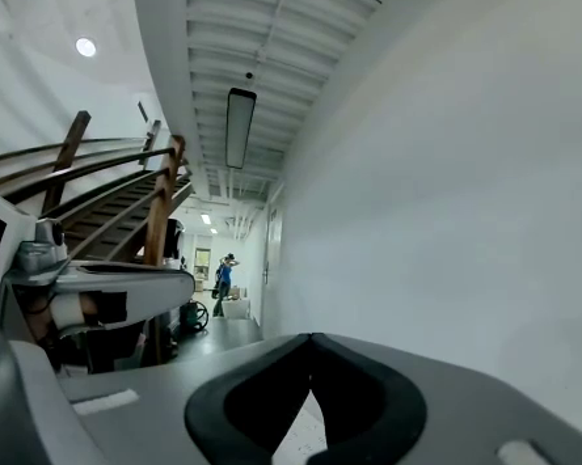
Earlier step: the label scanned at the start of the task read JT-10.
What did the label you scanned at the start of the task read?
JT-10
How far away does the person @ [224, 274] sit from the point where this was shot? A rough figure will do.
The depth of the person @ [224, 274] is 5278mm.
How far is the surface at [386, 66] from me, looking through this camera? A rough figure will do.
The surface at [386, 66] has a depth from the camera of 661mm.
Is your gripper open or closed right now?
Its tips look closed together.
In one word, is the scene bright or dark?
Bright
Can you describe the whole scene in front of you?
I'm looking down a narrow indoor space with a white wall on the right and a wooden staircase with railings on the left. A grey surface lies below, with my black gripper at the bottom of the view, and a person in blue stands far down the corridor. A long light fixture hangs from the ribbed white ceiling.
